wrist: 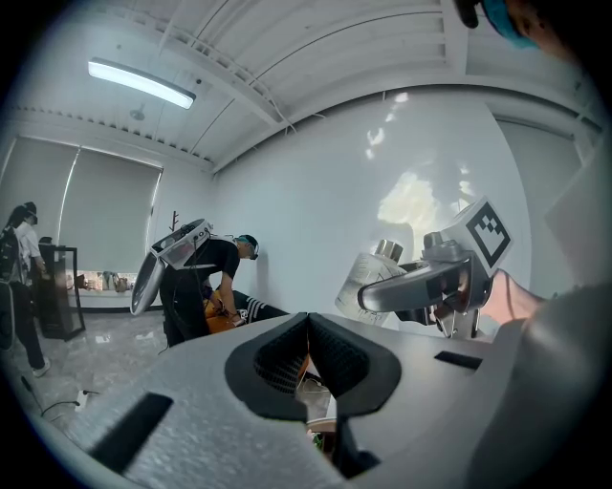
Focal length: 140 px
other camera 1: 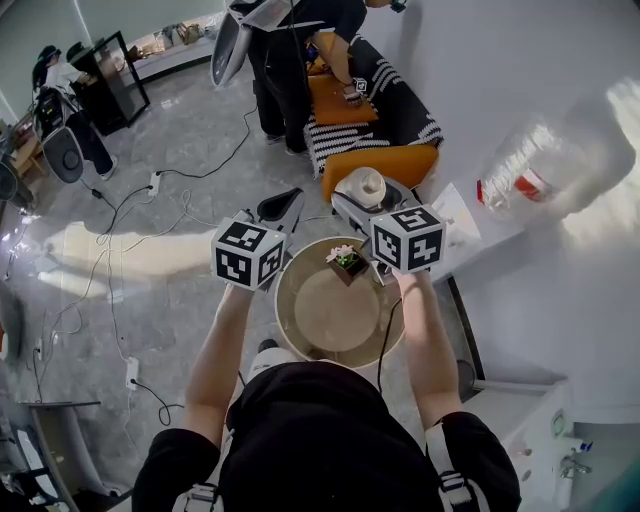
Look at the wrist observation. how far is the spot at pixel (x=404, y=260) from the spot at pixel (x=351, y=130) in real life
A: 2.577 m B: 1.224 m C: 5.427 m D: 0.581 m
B
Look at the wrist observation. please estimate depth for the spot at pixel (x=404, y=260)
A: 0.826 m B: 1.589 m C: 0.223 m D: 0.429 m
A
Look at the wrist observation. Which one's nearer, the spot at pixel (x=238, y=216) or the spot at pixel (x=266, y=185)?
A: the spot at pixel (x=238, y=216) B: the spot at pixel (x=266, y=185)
B
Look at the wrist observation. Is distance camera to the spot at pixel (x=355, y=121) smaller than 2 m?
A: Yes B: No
A
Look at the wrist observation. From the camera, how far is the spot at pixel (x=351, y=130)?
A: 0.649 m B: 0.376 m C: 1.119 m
C
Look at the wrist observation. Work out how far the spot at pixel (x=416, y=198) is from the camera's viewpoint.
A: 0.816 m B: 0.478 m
A
